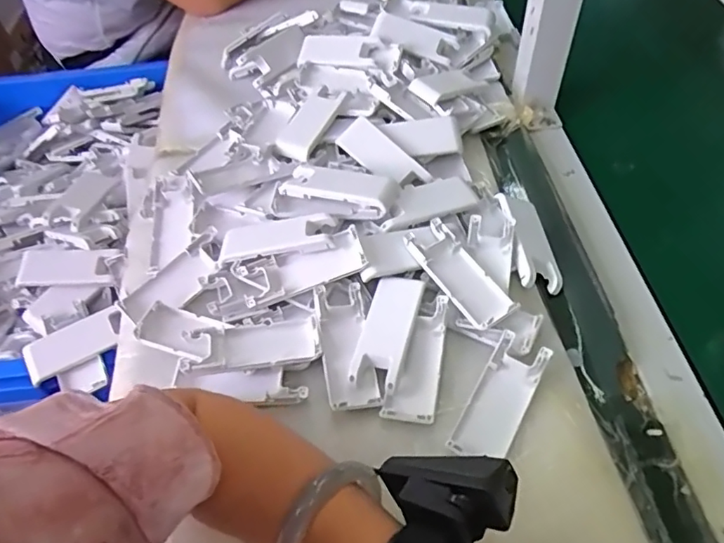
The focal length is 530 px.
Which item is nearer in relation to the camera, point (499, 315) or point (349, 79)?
point (499, 315)

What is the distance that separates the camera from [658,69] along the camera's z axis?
108.9 cm

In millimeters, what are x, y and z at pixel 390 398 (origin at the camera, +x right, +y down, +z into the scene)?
(21, 94, 397)

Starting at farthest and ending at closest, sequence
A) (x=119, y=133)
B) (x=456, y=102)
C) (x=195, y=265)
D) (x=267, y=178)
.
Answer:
(x=119, y=133), (x=456, y=102), (x=267, y=178), (x=195, y=265)

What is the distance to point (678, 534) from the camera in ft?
1.138

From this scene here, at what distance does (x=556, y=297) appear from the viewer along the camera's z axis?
459mm

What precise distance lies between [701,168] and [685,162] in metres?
0.038

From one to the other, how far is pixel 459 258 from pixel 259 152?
223 mm

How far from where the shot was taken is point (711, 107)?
43.66 inches

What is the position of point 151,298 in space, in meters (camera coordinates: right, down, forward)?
(-0.176, 0.022, 0.445)

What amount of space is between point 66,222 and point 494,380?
0.468 metres

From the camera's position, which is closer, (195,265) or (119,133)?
(195,265)

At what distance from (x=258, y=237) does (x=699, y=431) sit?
37.4cm

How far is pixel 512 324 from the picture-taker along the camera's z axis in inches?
16.85

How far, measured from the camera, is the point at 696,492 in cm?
36.0

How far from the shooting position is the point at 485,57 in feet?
2.098

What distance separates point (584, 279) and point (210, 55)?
1.810ft

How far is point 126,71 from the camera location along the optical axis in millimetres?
797

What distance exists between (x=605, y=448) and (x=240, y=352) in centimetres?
27.3

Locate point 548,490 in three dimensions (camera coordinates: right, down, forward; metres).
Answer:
(0.121, 0.142, 0.349)

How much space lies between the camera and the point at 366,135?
53.1 centimetres

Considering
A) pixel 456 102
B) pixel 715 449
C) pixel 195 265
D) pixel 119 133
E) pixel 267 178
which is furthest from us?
pixel 119 133
